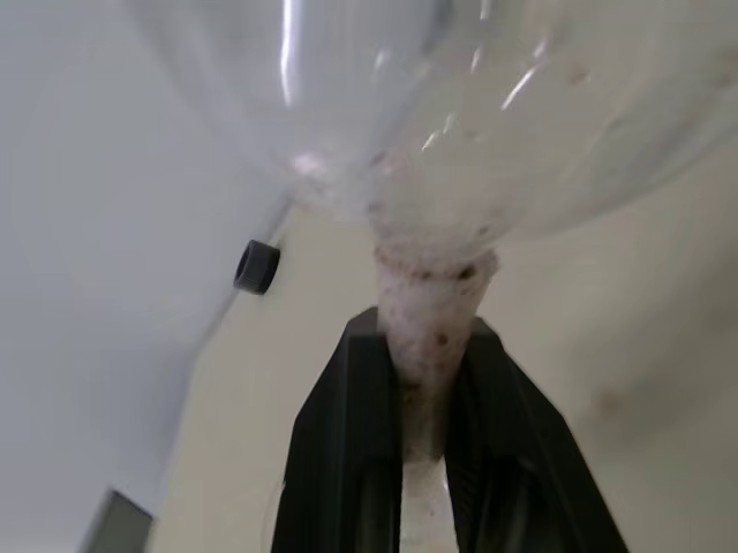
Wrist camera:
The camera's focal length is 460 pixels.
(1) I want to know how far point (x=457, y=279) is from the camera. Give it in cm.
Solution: 6 centimeters
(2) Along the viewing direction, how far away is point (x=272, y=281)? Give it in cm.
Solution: 53 centimeters
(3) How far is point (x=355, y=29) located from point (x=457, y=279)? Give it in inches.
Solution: 2 inches
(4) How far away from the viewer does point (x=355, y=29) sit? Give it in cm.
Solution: 8 centimeters
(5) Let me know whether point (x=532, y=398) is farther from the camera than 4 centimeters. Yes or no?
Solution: Yes
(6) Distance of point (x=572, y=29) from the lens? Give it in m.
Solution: 0.07 meters
